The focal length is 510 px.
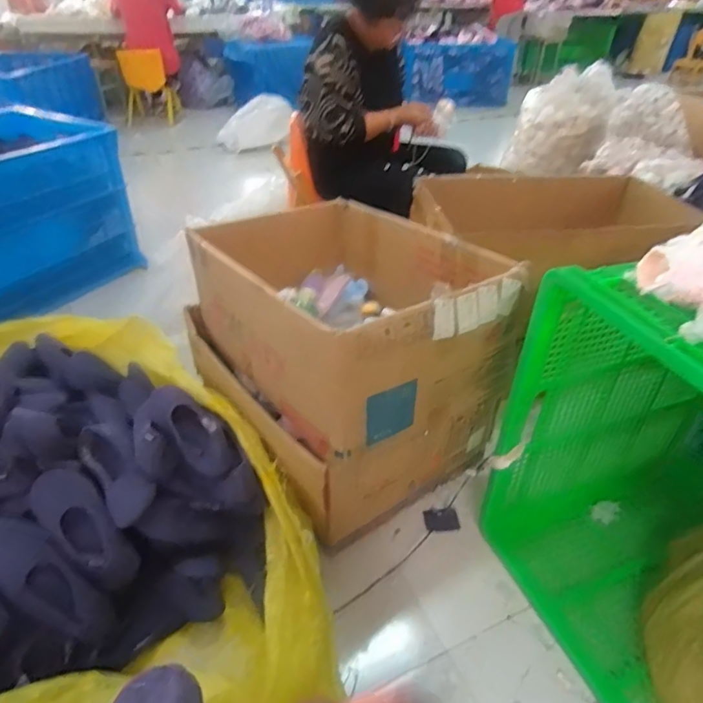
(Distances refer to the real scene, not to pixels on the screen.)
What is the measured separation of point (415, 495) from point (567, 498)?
354mm

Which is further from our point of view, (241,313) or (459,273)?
(459,273)

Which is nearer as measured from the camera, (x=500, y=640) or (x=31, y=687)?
(x=31, y=687)

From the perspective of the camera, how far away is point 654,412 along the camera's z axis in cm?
118.8

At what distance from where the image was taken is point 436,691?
0.929m

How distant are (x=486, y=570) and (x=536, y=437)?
311 mm

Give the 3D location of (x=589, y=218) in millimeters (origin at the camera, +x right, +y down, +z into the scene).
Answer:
(810, -452, 1747)

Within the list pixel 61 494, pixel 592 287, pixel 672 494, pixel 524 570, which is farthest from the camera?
pixel 672 494

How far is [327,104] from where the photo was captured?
1.719 meters

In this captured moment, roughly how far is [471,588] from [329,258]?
1.003 metres

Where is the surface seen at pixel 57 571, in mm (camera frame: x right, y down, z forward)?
(-519, 388, 905)

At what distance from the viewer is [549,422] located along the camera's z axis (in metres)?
1.063

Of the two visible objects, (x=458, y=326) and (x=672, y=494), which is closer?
(x=458, y=326)

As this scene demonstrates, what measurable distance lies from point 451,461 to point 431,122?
124.8cm

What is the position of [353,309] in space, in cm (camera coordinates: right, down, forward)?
(0.5, -12.5, 151.6)

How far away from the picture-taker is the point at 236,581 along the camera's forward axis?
1083 mm

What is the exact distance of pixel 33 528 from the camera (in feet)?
3.000

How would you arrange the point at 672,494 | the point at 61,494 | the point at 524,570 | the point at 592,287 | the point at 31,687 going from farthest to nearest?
1. the point at 672,494
2. the point at 524,570
3. the point at 61,494
4. the point at 31,687
5. the point at 592,287

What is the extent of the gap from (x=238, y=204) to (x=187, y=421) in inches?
76.28

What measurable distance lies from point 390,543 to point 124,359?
84.4cm

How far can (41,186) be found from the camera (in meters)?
1.779

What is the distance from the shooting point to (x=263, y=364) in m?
1.064

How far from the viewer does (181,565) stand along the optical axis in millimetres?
1014
